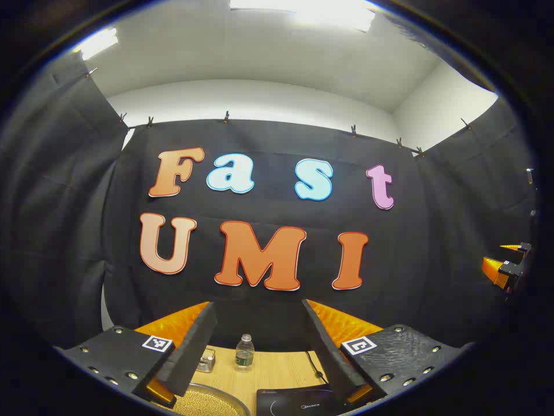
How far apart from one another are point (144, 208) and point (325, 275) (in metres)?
0.811

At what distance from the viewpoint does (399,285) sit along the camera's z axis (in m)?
0.676

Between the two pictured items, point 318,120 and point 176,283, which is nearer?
point 176,283

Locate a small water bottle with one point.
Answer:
(244, 351)

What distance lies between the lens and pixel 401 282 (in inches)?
26.73

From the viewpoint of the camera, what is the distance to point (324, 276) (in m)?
0.672

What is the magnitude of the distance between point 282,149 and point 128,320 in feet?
4.057

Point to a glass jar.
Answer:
(205,360)

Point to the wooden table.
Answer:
[274,366]

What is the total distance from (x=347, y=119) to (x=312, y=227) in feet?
4.411

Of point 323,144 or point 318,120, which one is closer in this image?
point 323,144

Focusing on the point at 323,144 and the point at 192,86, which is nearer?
the point at 323,144

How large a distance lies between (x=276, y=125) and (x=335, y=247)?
643 mm

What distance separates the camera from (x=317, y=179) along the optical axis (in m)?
0.722

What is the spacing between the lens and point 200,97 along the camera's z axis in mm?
1216

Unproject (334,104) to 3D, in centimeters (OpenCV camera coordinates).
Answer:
(56.7, -109.7, 143.5)

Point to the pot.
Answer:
[206,403]

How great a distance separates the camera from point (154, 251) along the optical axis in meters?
0.610

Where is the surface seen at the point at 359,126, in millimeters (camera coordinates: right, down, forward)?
(785, -847, 1441)

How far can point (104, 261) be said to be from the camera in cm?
56.3

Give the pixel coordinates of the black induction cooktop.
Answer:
(294,403)

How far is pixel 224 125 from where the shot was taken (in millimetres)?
738
